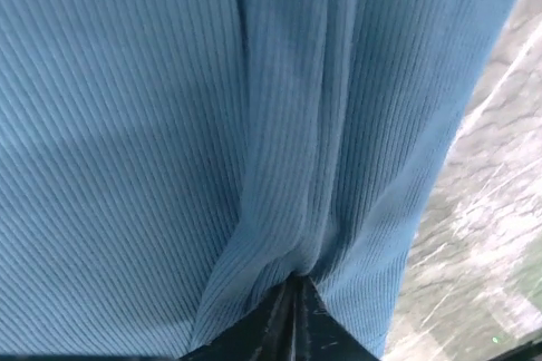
What's the spacing between the jaw tips and the ribbed cloth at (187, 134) (millimeters)? -> 69
